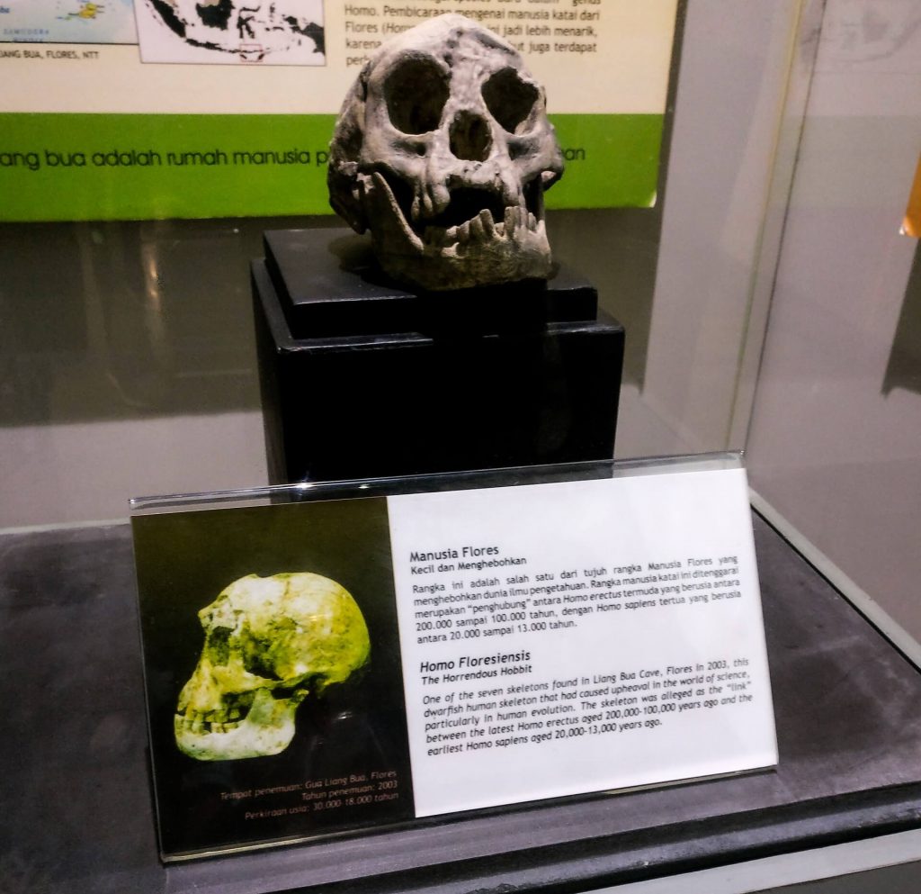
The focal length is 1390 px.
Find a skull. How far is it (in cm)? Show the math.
Location: (448, 158)
Edge pixels: (425, 22), (469, 284)
Size in pixels = √((469 − 425)² + (284 − 22)²) = 266 px
Real size ≈ 12.8 cm
Depth = focal length × real size / size in pixels = 1390 × 12.8 / 266 = 66.9 cm
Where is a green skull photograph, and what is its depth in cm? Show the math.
Location: (271, 672)
Edge pixels: (263, 507), (279, 842)
Size in pixels = √((279 − 263)² + (842 − 507)²) = 335 px
Real size ≈ 14.5 cm
Depth = focal length × real size / size in pixels = 1390 × 14.5 / 335 = 60.2 cm
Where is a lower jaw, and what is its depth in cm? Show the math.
Location: (464, 262)
Edge pixels: (378, 260), (550, 262)
Size in pixels = √((550 − 378)² + (262 − 260)²) = 172 px
Real size ≈ 8.3 cm
Depth = focal length × real size / size in pixels = 1390 × 8.3 / 172 = 67.1 cm
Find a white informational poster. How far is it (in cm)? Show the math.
Location: (578, 637)
Edge pixels: (405, 663), (758, 610)
Size in pixels = √((758 − 405)² + (663 − 610)²) = 357 px
Real size ≈ 16.0 cm
Depth = focal length × real size / size in pixels = 1390 × 16.0 / 357 = 62.3 cm
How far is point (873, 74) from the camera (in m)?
0.838
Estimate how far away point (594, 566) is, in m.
0.624
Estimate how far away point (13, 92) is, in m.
0.781
